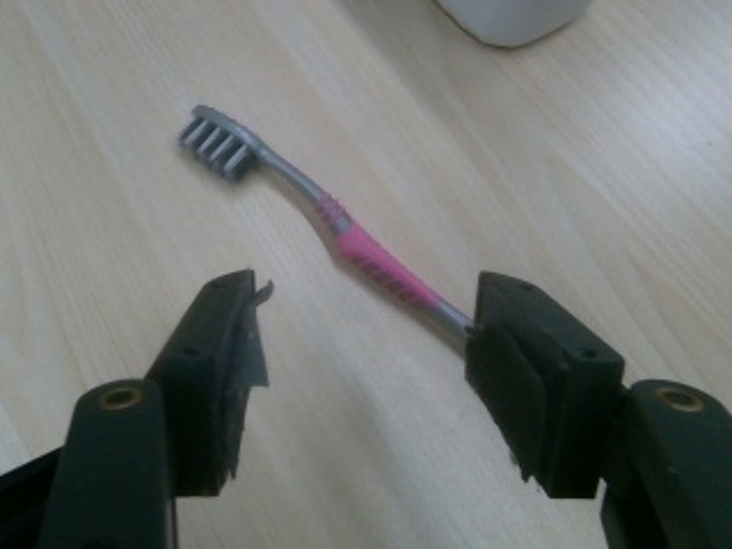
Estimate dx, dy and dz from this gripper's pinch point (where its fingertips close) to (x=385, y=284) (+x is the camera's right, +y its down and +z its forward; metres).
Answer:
(0.008, -0.003, 0.056)

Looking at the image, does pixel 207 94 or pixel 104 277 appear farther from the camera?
pixel 207 94

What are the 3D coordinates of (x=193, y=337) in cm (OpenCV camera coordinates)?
(-2.7, 1.0, 7.4)

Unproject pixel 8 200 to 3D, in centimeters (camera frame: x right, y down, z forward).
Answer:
(-12.0, -2.5, 15.5)

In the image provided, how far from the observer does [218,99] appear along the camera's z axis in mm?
183

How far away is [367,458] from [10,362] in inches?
4.39

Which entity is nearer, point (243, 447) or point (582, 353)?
point (582, 353)

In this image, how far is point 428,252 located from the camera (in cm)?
17.8

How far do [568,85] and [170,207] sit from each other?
16.8cm

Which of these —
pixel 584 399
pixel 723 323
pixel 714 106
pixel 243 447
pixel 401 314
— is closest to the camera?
pixel 584 399

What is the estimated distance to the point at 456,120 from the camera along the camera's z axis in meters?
0.199

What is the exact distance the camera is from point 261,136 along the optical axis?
0.593 ft

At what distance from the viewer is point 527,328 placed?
0.084 metres

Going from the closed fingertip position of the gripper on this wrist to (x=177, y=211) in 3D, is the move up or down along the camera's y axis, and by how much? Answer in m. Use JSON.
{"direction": "up", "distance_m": 0.028}

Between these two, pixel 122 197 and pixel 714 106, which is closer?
pixel 122 197

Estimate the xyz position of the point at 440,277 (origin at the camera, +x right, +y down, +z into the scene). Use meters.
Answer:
(0.025, 0.001, 0.175)

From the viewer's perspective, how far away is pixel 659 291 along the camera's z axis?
0.621ft

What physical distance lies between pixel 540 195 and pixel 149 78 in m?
0.154

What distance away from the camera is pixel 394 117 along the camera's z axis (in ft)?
0.636

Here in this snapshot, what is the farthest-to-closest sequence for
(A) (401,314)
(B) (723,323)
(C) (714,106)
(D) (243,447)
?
(C) (714,106)
(B) (723,323)
(A) (401,314)
(D) (243,447)

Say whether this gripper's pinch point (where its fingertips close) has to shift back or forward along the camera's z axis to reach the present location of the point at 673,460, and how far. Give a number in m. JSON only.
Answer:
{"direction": "back", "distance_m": 0.053}

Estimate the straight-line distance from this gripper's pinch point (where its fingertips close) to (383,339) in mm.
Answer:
54

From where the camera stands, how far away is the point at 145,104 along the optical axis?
0.177 m

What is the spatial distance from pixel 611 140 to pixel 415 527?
0.165 metres

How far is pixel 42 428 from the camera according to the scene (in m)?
0.136

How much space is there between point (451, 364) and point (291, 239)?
0.223 feet

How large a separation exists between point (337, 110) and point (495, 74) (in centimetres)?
7.0
